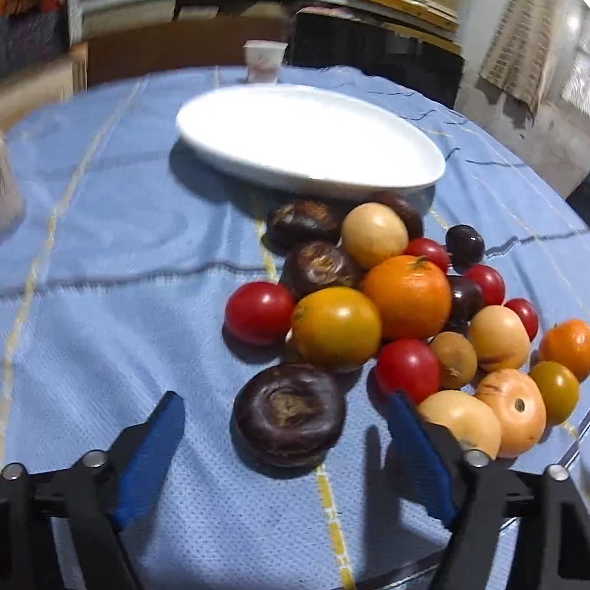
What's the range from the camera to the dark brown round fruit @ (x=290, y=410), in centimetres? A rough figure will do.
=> 11 cm
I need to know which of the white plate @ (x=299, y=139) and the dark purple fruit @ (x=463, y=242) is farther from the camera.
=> The white plate
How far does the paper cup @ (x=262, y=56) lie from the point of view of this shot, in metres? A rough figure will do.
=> 0.39 m
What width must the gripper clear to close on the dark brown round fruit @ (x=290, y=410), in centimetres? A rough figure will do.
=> 4 cm
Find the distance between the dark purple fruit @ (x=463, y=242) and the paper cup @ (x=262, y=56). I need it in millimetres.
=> 463 mm
